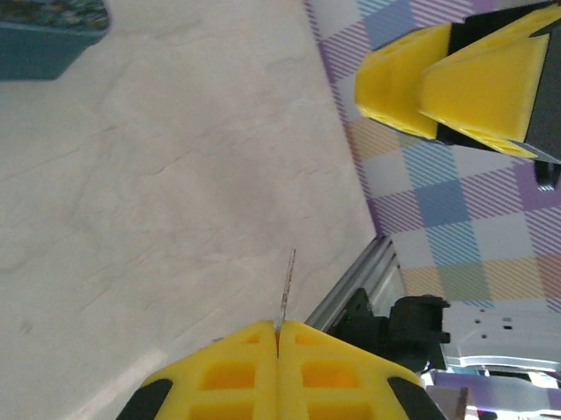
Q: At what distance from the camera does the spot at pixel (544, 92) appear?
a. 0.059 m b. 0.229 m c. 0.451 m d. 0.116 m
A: d. 0.116 m
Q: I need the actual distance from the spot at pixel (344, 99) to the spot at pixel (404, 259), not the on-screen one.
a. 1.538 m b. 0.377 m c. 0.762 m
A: b. 0.377 m
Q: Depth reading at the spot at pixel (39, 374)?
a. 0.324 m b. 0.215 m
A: b. 0.215 m
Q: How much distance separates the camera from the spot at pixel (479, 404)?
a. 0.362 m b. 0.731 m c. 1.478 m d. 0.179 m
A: b. 0.731 m
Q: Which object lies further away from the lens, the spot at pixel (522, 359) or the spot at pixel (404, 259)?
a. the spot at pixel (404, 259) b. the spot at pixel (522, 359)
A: a. the spot at pixel (404, 259)
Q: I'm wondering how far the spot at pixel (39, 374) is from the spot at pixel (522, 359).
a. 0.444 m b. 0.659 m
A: a. 0.444 m
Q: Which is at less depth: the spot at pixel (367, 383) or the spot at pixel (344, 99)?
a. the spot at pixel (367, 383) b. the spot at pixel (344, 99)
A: a. the spot at pixel (367, 383)
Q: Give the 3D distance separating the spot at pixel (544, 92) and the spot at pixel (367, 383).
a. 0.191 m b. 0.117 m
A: b. 0.117 m
